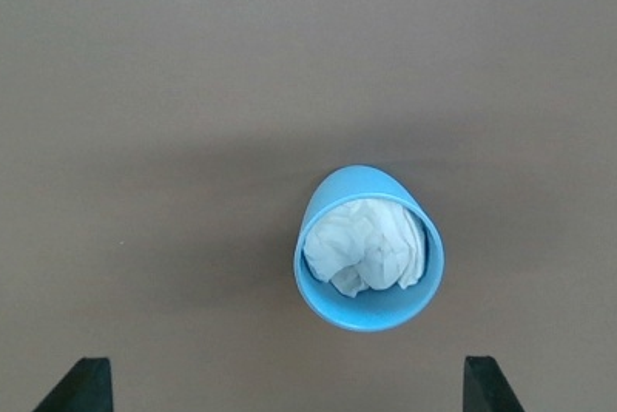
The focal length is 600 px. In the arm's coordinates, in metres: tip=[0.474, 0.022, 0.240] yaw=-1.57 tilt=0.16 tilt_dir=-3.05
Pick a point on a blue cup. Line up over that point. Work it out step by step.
Blue cup: pixel (375, 310)
Going straight down, the gripper lands at: (306, 144)
Offset right in the picture: about 0.039 m
Offset up in the picture: about -0.074 m
Picture right, in the arm's axes = (cos(yaw), sin(yaw)) = (cos(-1.57), sin(-1.57)) = (0.001, -1.000)
Picture up, in the arm's axes = (-sin(yaw), cos(yaw)) = (1.000, 0.001)
Move = offset right * picture right + offset up * picture up = 0.039 * (0.001, -1.000) + (-0.074) * (1.000, 0.001) = (-0.074, -0.039) m
Target = tip + move = (0.474, 0.022) + (-0.074, -0.039) = (0.400, -0.017) m
Distance to move = sqrt((-0.074)^2 + (-0.039)^2) = 0.084 m
Lined up before the move (within 0.02 m)? 0.084 >= 0.02, so no
